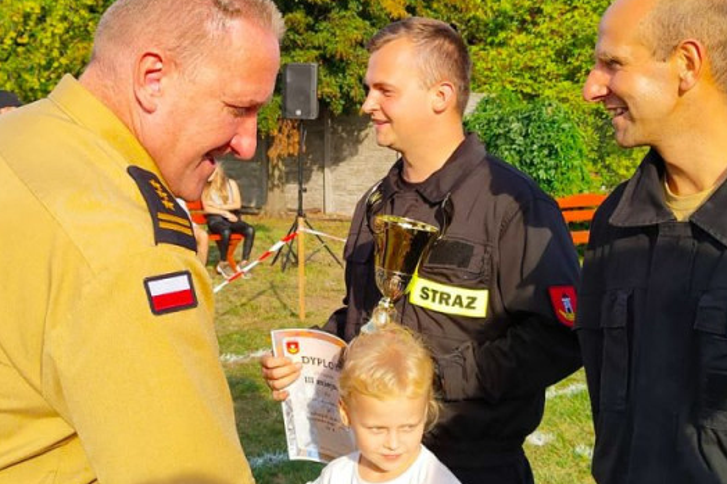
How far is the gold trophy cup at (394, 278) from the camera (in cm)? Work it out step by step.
Edges: (381, 213), (370, 331)
True size ≈ 38.6 cm
Size in the image = √((381 - 370)² + (331 - 213)²) = 119 px
Focal length ≈ 990 px
Depth = focal length × true size / size in the image = 990 × 38.6 / 119 = 321.1 cm
